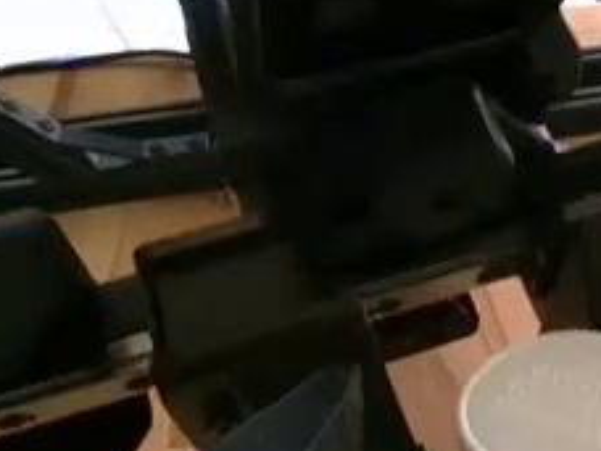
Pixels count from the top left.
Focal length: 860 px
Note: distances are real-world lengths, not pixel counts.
> Straight-line distance, point (193, 109) to point (88, 6)? A rough figure will do.
24 cm
> Straight-line distance, point (162, 365) to point (436, 90)? A rough figure will do.
6 cm
> Straight-line distance, point (525, 428) to point (14, 304)? A rough figure will do.
7 cm
> Tell me the distance from the camera to point (14, 304). A rough figure will do.
13 cm
> Taking point (354, 272) as the reference, how far behind it is point (88, 6) in depth? A rough figure will do.
59 cm
> Of the two, point (162, 365) and point (525, 428), which is closest to the camera?
Point (525, 428)
> Find the depth of point (436, 90). A rough figure will do.
14 cm
